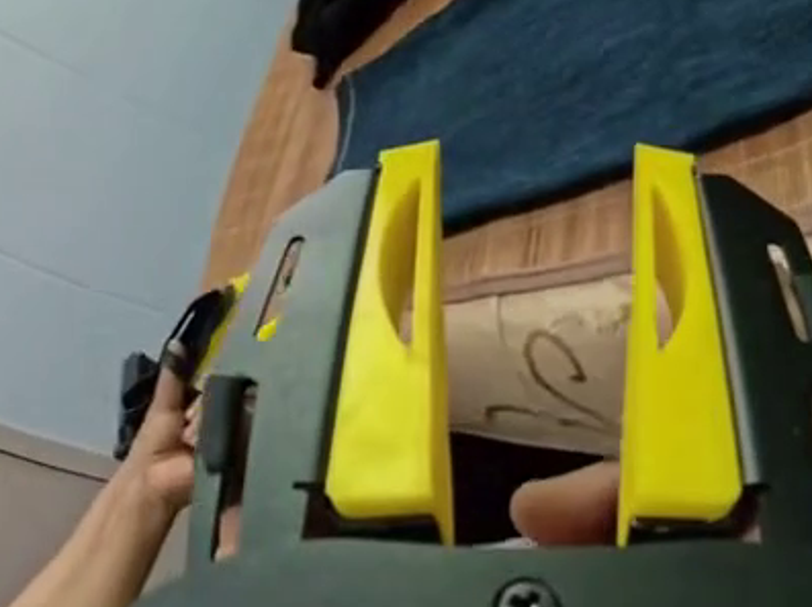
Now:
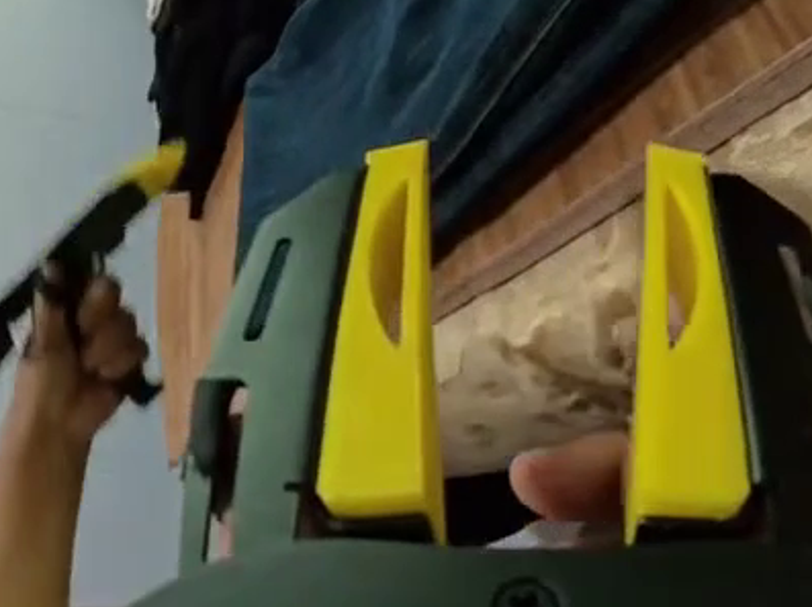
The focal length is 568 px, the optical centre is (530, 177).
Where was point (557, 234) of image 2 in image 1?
out of view
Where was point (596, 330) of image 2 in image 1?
out of view
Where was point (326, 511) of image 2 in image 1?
on the gripper
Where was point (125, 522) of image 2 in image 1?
[105, 376]
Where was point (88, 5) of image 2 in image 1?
out of view
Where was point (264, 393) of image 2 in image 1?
on the gripper
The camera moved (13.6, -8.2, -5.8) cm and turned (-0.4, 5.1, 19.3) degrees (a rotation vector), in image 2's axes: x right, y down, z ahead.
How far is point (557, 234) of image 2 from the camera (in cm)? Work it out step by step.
Match in image 1: out of view, so can't triangulate
Estimated depth ≈ 25.4 cm
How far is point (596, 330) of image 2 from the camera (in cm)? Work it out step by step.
Match in image 1: out of view, so can't triangulate
Estimated depth ≈ 23.4 cm
